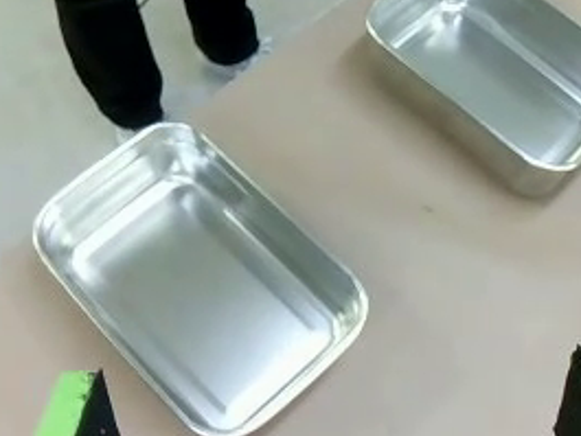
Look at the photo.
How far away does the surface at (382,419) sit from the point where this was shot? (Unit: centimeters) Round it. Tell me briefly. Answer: Roughly 47 cm from the viewpoint.
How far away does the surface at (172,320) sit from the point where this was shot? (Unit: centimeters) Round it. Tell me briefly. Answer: Roughly 49 cm from the viewpoint.
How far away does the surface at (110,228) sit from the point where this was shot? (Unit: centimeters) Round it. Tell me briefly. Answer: Roughly 51 cm from the viewpoint.
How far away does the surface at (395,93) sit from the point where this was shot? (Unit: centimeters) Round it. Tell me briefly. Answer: Roughly 57 cm from the viewpoint.
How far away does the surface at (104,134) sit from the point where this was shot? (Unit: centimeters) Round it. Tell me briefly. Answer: Roughly 161 cm from the viewpoint.
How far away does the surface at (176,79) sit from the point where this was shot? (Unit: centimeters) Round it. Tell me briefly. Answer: Roughly 164 cm from the viewpoint.
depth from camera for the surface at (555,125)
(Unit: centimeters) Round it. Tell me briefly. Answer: The surface at (555,125) sits about 57 cm away.
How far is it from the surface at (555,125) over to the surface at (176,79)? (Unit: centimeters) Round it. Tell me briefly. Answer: I'd say 118 cm.
